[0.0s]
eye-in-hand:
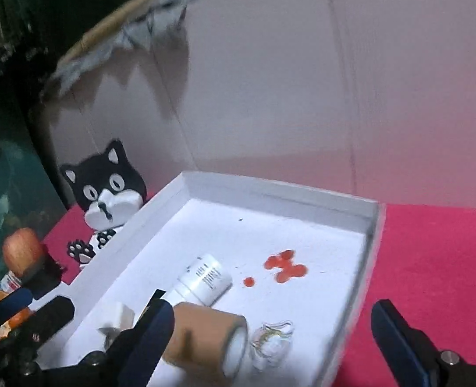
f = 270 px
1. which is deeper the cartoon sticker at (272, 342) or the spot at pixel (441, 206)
The spot at pixel (441, 206)
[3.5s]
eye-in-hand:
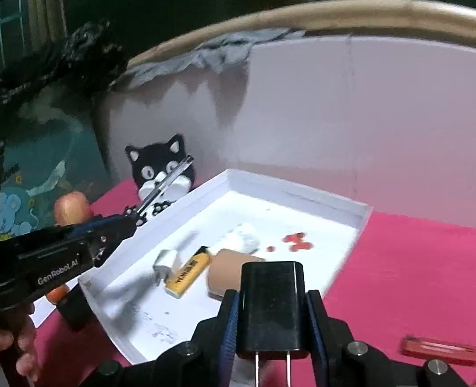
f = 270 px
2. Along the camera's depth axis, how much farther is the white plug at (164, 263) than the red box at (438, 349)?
~15.5 cm
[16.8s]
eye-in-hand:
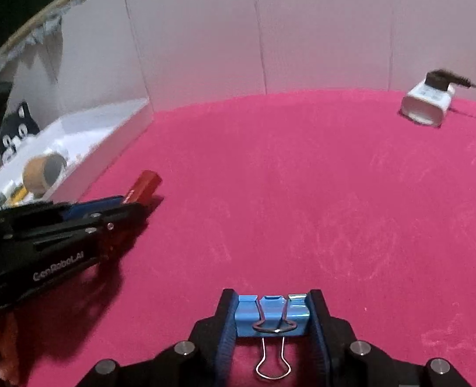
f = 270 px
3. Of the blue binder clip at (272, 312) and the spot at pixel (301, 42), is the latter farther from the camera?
Yes
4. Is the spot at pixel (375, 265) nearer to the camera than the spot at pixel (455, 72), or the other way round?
The spot at pixel (375, 265)
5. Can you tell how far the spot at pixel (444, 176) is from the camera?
~18.1 cm
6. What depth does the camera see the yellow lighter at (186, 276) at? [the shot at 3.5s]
~30.1 cm
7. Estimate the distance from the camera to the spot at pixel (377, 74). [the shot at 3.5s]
~27.3 cm
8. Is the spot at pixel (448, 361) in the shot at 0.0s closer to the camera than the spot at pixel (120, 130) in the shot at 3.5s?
Yes
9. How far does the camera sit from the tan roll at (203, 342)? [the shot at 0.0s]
~14.8 cm
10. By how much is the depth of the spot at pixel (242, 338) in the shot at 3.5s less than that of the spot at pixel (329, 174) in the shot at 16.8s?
11.8 cm
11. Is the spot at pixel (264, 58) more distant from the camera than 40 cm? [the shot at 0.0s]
No
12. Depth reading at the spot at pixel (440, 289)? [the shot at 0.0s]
~16.3 cm
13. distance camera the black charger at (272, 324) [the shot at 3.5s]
~9.7 cm
